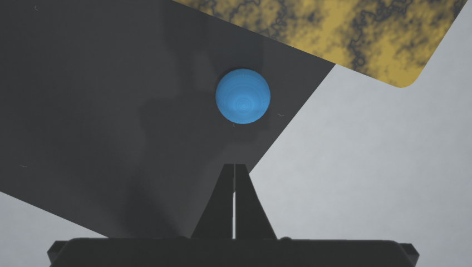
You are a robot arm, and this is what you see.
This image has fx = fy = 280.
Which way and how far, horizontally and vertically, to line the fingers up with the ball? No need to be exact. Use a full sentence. The end effector points straight at the ball after shifting 7 millimeters to the right and 9 millimeters up.
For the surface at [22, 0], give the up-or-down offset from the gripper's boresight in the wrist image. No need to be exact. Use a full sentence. Measured in the wrist cam image, the surface at [22, 0]'s vertical distance from the end effector's aim line is 91 millimeters up.
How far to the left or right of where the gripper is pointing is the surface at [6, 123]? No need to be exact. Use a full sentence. For the fingers to line up with the surface at [6, 123], the hand should shift 273 millimeters to the left.
